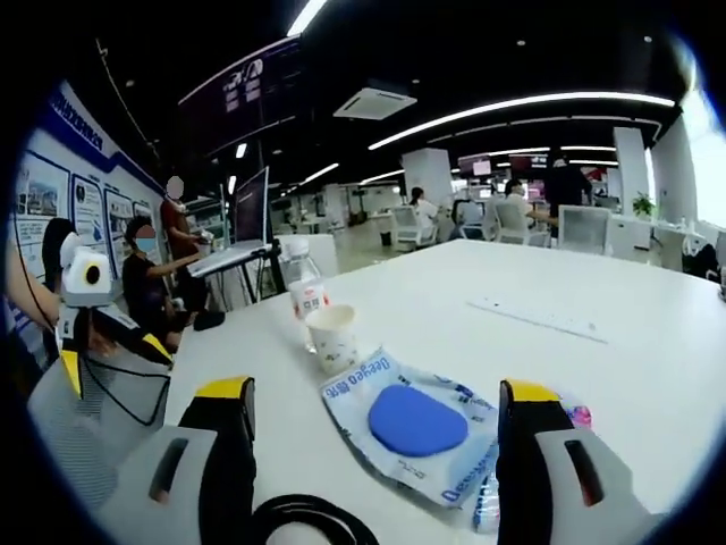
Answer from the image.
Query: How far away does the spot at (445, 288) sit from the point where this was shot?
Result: The camera is 55 centimeters from the spot at (445, 288).
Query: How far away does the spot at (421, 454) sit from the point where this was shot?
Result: The camera is 16 centimeters from the spot at (421, 454).
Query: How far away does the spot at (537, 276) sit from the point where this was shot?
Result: The camera is 52 centimeters from the spot at (537, 276).
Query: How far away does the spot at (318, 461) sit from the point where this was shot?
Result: The camera is 17 centimeters from the spot at (318, 461).
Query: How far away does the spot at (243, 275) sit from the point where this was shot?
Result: The camera is 148 centimeters from the spot at (243, 275).
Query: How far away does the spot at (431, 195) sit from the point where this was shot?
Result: The camera is 554 centimeters from the spot at (431, 195).
